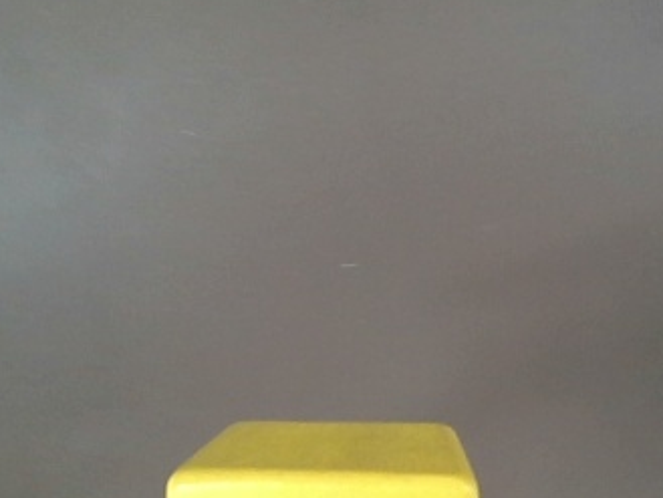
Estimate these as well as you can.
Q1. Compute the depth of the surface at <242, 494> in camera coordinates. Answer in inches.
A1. Somewhere near 4.8in.

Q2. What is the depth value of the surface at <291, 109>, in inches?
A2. Looks like 22.1in.

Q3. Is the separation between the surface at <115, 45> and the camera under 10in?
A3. no

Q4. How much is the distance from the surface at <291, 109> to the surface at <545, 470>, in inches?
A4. roughly 13.1in

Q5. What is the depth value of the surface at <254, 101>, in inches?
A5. The surface at <254, 101> sits about 22.0in away.

